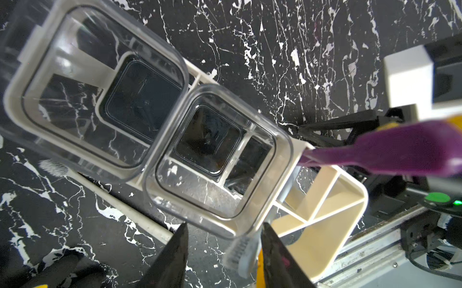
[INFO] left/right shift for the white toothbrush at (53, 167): Left: 6.9 in.
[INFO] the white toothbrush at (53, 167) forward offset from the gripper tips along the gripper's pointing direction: 2.8 in.
